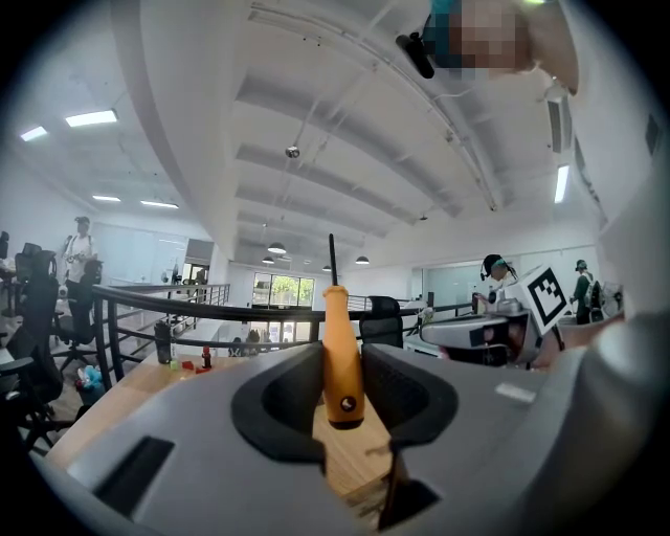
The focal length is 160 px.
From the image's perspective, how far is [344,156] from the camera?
2862mm

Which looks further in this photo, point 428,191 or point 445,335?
point 428,191

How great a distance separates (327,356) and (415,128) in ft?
10.434

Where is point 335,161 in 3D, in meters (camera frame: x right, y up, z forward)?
(0.005, 2.250, 3.045)

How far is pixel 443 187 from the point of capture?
3.239 m

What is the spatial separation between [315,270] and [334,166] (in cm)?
468.1

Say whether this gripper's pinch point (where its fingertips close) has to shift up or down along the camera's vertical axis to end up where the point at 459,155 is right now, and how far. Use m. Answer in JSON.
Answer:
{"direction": "up", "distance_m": 1.904}

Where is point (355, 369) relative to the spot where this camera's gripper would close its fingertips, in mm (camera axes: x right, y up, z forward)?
(6, -19, -11)

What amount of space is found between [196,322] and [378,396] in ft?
13.680

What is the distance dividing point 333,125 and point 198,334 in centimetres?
442.0

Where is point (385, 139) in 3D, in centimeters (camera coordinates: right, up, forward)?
(88.9, 223.0, 228.0)

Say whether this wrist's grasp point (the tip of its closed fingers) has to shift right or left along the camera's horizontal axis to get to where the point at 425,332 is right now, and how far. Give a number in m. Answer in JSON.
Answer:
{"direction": "right", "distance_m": 0.108}

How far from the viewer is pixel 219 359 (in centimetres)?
66.0

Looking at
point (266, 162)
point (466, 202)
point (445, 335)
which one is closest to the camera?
point (445, 335)

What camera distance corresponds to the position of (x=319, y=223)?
17.961ft

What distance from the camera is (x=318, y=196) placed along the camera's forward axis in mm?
4291

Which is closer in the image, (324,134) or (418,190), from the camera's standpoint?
(324,134)

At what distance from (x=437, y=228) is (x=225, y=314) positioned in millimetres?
5557

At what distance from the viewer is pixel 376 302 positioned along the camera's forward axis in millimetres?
1174

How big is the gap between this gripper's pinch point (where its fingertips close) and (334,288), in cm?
4.0

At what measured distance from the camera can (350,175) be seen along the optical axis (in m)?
3.443

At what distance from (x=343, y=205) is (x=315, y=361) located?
495.5 centimetres

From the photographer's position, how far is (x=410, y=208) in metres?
4.477

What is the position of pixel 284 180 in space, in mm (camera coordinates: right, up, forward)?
(-1301, 2180, 3639)

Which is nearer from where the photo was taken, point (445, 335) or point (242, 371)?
point (242, 371)

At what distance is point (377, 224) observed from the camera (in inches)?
221.50

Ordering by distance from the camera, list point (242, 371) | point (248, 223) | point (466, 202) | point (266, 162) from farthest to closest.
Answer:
1. point (248, 223)
2. point (466, 202)
3. point (266, 162)
4. point (242, 371)
